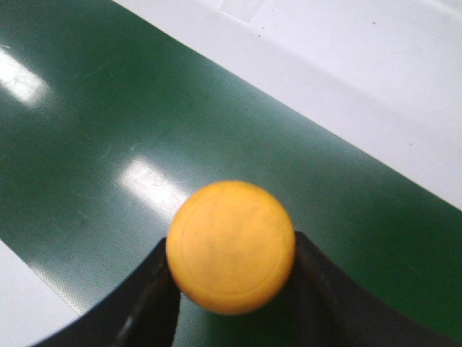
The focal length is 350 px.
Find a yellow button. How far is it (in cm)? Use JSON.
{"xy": [232, 238], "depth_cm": 9.9}
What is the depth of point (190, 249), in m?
0.099
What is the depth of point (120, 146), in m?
0.203
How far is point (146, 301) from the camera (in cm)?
7.9
